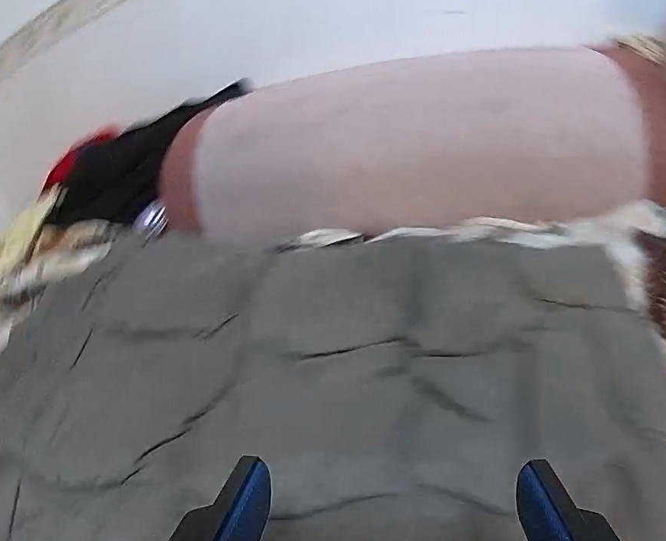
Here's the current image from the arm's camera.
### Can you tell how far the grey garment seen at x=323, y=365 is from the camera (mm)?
233 mm

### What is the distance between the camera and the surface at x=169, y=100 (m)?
0.930 m

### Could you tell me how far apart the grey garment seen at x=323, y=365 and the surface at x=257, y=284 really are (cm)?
8.2 cm

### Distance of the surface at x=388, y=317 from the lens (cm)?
25.2 cm

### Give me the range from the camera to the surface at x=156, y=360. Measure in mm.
247 mm

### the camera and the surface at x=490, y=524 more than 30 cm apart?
No

